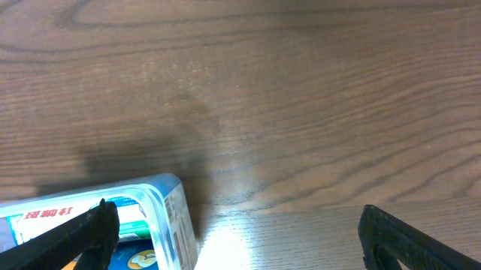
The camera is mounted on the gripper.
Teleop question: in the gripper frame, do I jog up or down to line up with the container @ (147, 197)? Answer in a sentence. To aim directly at the container @ (147, 197), the end effector must shift, in its own frame, down.
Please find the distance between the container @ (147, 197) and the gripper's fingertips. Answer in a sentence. The distance from the fingertips to the container @ (147, 197) is 114 millimetres.
